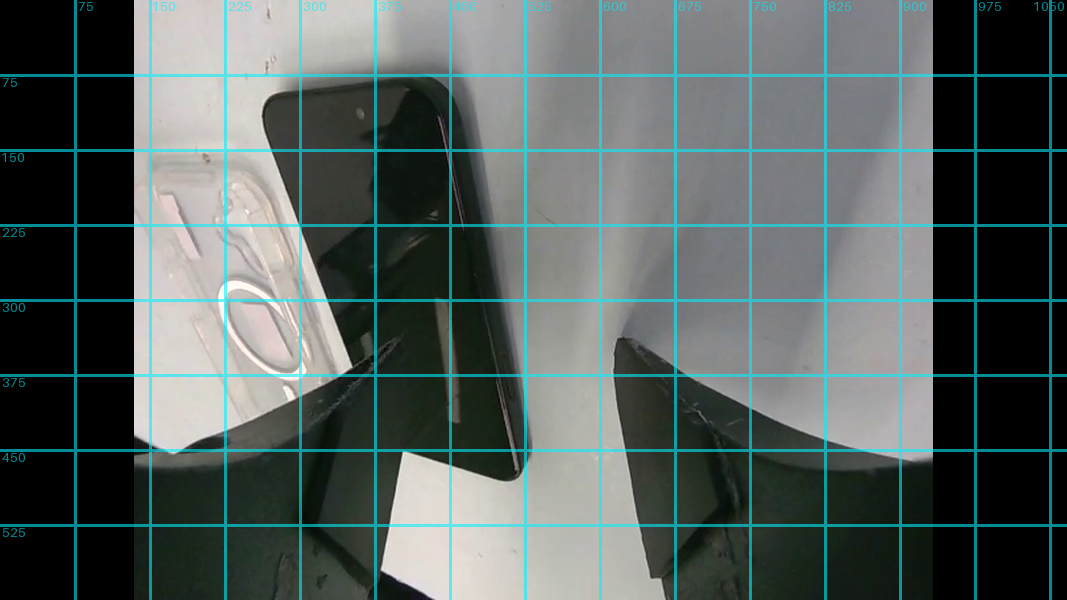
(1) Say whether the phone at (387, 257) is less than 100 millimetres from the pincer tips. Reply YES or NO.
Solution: YES
